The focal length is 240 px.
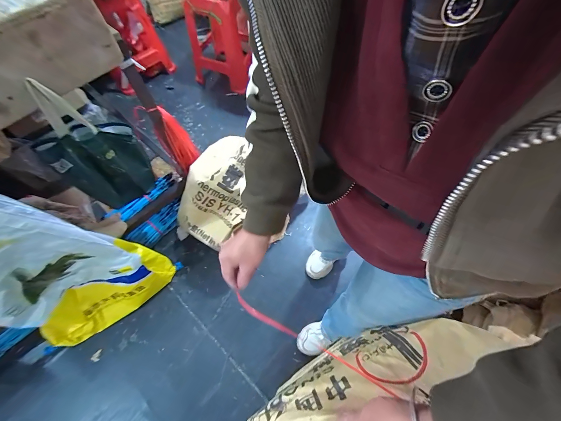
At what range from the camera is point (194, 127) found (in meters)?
1.540

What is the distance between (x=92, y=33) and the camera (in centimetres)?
50.8

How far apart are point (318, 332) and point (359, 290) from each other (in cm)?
45.2

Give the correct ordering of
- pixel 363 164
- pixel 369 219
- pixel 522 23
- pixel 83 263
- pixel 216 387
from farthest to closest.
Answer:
pixel 216 387
pixel 83 263
pixel 369 219
pixel 363 164
pixel 522 23

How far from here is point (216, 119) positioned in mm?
1594

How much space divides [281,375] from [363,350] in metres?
0.680

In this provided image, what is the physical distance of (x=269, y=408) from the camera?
0.386 metres

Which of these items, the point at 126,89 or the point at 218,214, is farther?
the point at 126,89

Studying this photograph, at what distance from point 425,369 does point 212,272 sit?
0.900 metres

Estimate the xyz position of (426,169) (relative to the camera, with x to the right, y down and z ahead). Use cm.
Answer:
(8.6, -2.4, 14.3)

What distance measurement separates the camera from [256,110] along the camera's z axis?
13.37 inches

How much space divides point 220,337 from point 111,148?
77.6cm

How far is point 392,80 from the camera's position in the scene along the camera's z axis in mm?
124

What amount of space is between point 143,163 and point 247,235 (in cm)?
57.9

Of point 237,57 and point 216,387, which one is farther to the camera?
point 237,57

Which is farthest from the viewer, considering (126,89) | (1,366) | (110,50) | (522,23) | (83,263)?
(126,89)

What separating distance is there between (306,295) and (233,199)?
0.529 meters

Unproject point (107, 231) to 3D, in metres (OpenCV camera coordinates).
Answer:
(-0.677, 0.082, 0.949)

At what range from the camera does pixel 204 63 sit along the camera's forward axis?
1644 mm

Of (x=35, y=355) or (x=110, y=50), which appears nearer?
(x=110, y=50)

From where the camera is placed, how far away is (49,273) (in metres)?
0.792

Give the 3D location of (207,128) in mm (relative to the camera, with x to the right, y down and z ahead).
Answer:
(-464, -518, 1543)

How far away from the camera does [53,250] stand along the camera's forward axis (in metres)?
0.683
